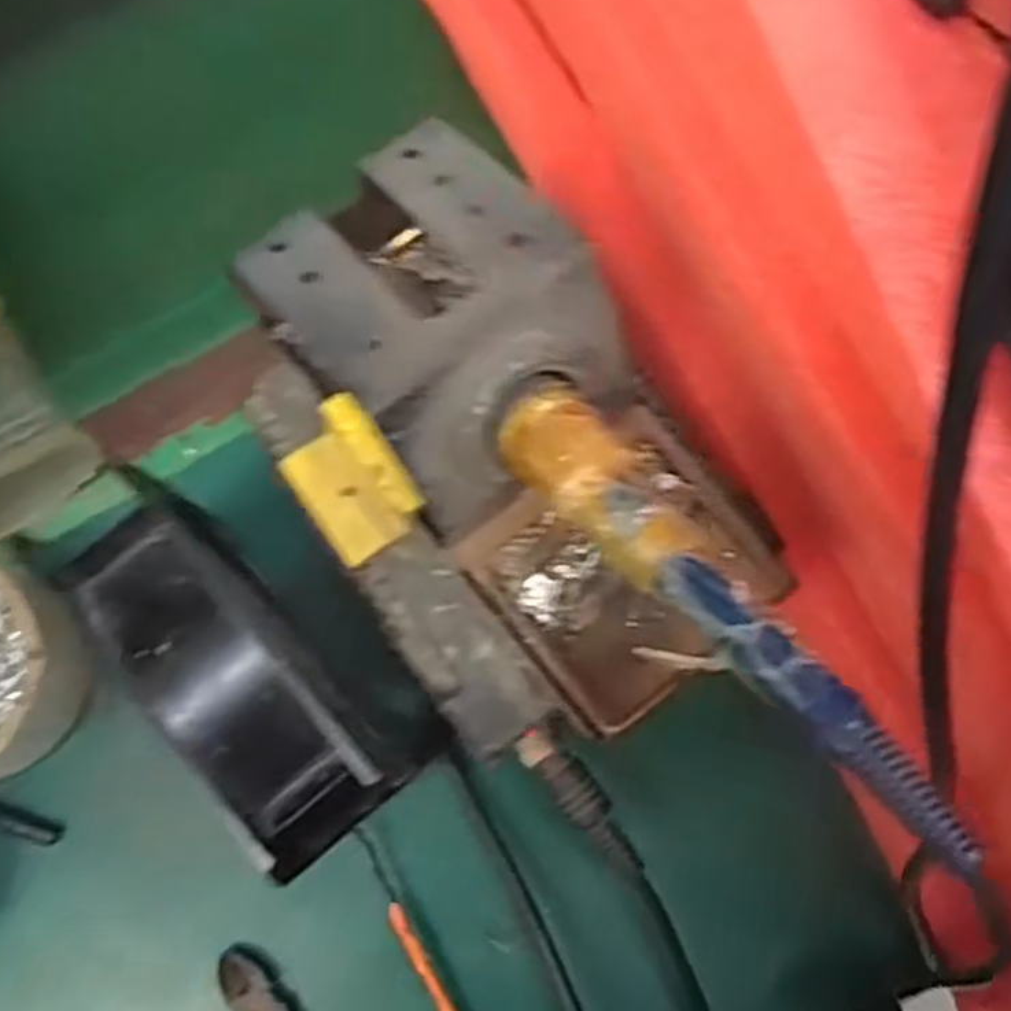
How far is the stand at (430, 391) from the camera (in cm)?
26.7
